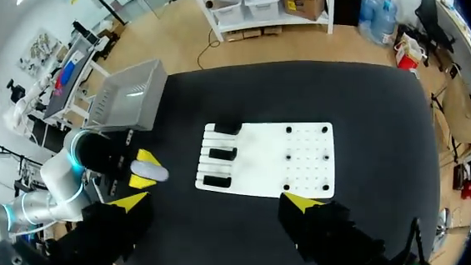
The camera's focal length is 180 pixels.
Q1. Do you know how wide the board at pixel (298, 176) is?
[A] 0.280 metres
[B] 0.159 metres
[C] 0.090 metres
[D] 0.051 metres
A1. B

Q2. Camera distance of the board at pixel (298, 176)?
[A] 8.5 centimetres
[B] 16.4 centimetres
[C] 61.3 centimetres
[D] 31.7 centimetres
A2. D

